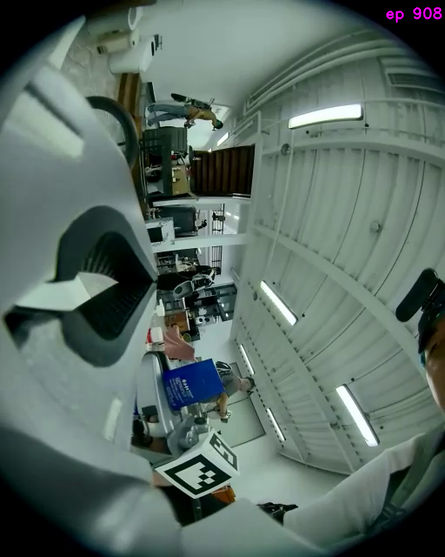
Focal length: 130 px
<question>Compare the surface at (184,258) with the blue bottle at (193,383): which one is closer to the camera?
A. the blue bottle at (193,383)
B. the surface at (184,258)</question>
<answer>A. the blue bottle at (193,383)</answer>
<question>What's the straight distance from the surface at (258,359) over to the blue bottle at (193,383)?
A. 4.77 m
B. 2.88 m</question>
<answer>A. 4.77 m</answer>
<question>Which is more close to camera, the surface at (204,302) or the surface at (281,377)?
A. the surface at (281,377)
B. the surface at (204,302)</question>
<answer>A. the surface at (281,377)</answer>
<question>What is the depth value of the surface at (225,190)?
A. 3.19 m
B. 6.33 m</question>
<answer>A. 3.19 m</answer>
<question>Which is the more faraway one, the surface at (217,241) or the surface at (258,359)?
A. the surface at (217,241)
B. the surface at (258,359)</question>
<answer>B. the surface at (258,359)</answer>
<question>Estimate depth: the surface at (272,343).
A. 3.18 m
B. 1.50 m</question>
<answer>A. 3.18 m</answer>
